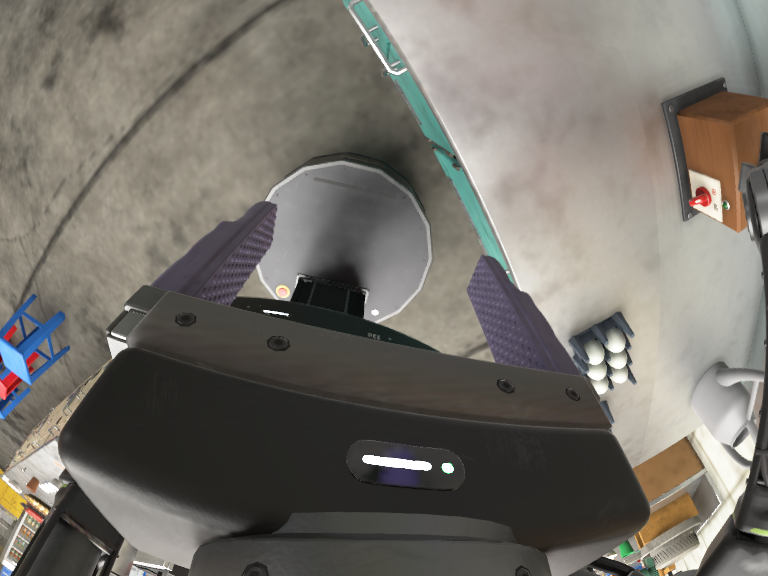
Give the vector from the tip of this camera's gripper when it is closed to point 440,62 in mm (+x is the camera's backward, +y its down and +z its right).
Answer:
(-187, -260, 74)

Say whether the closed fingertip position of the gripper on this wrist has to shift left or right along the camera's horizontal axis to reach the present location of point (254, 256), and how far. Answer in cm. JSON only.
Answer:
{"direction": "left", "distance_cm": 5.5}

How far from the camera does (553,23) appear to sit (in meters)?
0.33

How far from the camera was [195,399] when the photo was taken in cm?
4.9

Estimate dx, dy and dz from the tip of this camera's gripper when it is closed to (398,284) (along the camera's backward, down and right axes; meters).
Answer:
(-0.967, 0.009, 0.051)

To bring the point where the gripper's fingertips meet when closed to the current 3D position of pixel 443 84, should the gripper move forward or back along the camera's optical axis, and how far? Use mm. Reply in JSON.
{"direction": "forward", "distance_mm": 201}

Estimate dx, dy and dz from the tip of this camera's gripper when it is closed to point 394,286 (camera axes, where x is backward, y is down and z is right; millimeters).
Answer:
(-970, 16, 38)

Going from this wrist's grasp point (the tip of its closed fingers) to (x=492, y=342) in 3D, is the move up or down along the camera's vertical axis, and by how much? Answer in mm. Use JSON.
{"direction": "down", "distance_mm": 45}

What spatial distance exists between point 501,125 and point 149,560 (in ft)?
6.62

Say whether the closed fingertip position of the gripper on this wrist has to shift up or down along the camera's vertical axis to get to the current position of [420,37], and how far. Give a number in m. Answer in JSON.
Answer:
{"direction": "up", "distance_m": 0.288}

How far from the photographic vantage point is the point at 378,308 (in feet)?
3.92

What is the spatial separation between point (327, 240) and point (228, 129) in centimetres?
58.9

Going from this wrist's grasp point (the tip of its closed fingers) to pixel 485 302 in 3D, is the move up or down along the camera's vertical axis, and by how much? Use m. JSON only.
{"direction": "down", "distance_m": 0.028}

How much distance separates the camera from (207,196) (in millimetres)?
1237

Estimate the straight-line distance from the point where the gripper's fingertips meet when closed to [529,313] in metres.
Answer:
0.09

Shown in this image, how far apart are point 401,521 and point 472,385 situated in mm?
40

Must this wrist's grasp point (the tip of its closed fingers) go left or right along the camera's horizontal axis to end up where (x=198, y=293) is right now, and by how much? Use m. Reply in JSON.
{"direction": "left", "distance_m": 0.050}

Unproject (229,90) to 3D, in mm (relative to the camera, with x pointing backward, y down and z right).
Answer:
(-1043, -710, -556)

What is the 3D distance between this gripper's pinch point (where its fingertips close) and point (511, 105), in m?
0.35

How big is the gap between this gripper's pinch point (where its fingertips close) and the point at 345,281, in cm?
96.7
